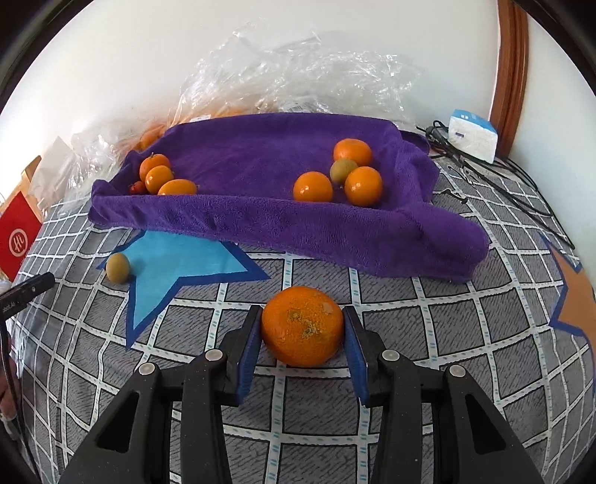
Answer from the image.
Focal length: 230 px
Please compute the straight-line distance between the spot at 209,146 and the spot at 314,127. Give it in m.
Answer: approximately 0.152 m
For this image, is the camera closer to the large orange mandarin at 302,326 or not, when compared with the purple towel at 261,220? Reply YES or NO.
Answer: YES
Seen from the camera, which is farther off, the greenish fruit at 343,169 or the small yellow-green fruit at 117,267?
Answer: the greenish fruit
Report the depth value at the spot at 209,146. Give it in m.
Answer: approximately 0.288 m
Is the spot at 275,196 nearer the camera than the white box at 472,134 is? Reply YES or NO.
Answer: YES
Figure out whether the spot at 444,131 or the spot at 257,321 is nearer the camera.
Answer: the spot at 257,321
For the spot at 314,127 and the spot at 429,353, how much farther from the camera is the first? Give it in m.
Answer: approximately 0.167 m
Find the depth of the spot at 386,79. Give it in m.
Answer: approximately 0.268 m
